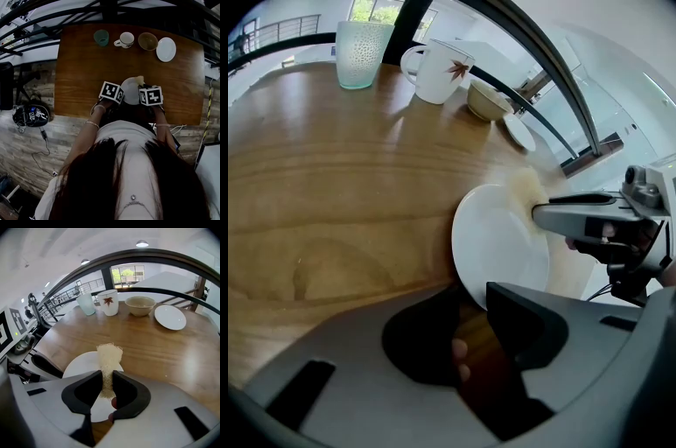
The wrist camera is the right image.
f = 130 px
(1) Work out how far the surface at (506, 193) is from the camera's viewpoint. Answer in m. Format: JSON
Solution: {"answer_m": 0.160}
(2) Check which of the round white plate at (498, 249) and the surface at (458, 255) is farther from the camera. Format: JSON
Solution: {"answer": "round white plate at (498, 249)"}
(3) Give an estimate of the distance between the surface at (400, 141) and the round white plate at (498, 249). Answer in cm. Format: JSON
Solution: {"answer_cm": 16.2}
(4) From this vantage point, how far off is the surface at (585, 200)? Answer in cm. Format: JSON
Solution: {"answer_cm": 11.0}
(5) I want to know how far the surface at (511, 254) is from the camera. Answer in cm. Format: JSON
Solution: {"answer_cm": 14.1}
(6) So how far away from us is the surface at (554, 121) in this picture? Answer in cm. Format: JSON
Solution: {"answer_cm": 223.5}
